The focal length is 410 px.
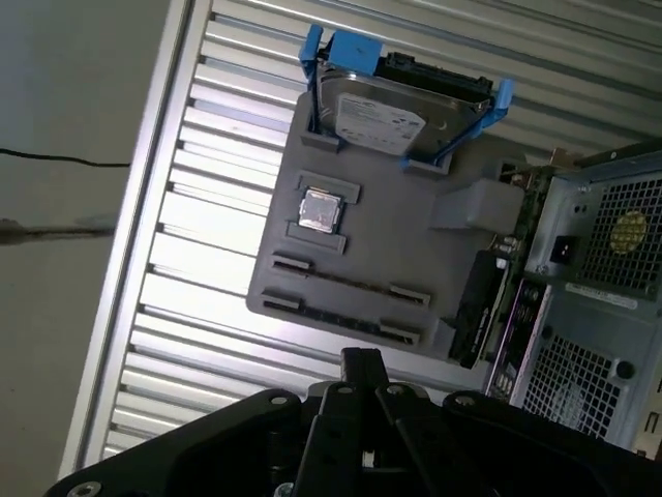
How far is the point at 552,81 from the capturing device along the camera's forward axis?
372mm

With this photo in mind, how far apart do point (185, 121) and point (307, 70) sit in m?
0.18

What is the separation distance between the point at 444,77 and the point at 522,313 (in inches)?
8.95

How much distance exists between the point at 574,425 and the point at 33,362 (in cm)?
139.1

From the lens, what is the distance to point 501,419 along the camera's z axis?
0.10m

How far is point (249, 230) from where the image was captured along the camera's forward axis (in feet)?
1.24

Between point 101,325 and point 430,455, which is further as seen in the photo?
point 101,325

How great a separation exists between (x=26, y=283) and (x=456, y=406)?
1.39m

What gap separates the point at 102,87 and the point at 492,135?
1.17 m

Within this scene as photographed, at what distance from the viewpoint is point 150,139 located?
368mm

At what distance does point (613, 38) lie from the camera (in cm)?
37.1

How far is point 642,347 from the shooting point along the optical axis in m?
0.23

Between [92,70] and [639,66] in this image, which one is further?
[92,70]

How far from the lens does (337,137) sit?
345 mm

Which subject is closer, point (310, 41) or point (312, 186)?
point (310, 41)

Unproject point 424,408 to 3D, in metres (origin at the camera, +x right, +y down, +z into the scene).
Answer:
(0.024, 0.039, 0.103)

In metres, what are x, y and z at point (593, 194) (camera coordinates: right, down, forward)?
(0.212, -0.048, 0.329)

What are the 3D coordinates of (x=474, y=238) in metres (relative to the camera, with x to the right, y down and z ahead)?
(0.130, -0.013, 0.372)

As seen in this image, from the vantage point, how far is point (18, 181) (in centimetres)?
115.2

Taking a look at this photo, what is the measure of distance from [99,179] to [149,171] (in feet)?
3.04

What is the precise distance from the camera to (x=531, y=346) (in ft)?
1.08

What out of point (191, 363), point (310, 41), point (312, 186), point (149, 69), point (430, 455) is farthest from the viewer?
point (149, 69)

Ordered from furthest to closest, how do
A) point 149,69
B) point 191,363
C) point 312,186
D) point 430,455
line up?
point 149,69 > point 191,363 > point 312,186 > point 430,455
